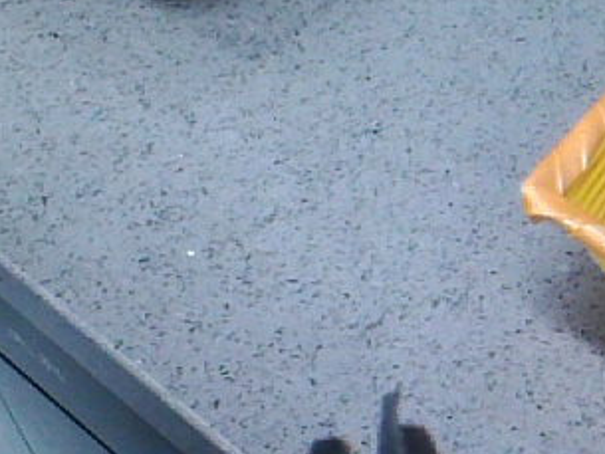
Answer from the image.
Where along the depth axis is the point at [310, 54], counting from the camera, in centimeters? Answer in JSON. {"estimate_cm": 45.8}
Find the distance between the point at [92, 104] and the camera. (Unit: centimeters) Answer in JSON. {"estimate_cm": 43.9}
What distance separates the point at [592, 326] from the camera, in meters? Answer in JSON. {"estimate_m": 0.360}
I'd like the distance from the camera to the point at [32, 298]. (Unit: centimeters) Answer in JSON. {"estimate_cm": 38.2}
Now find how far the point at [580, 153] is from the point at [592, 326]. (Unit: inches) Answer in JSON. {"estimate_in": 2.9}
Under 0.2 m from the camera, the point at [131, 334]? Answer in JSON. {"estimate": false}
